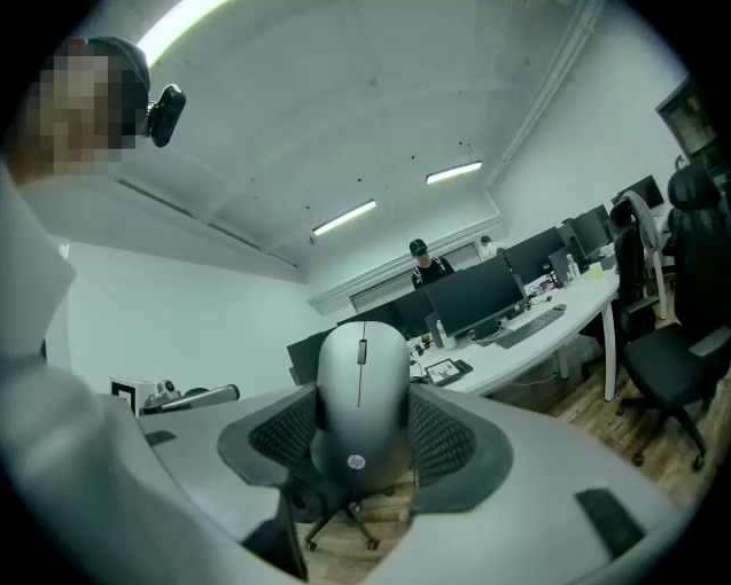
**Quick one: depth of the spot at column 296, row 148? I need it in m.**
1.89

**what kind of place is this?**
an office with desks and monitors

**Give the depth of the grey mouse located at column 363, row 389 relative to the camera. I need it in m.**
0.10

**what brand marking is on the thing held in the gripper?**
hp

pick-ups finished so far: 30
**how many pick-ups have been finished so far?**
30 pick-ups have been finished so far.

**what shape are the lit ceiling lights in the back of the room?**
long and straight, like bars

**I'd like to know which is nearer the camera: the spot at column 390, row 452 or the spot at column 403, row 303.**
spot at column 390, row 452

